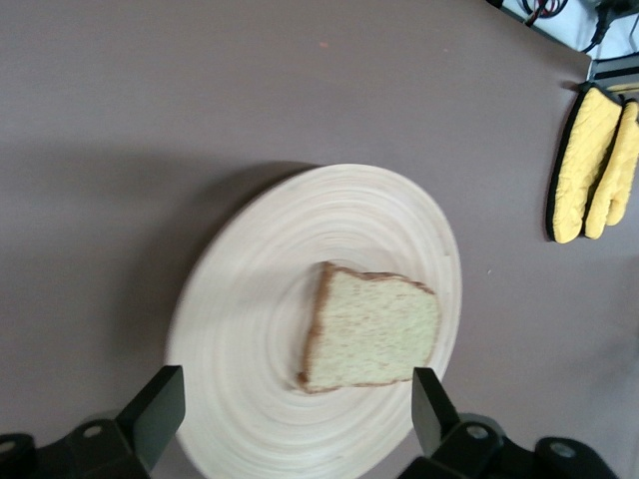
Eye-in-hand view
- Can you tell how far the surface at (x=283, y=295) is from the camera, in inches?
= 13.1
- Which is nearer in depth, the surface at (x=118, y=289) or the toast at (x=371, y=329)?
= surface at (x=118, y=289)
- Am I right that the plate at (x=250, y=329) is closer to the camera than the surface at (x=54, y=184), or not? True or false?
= false
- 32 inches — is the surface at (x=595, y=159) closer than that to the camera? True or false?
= true
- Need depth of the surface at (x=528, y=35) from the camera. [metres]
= 0.482
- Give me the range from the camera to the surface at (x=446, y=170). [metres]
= 0.438
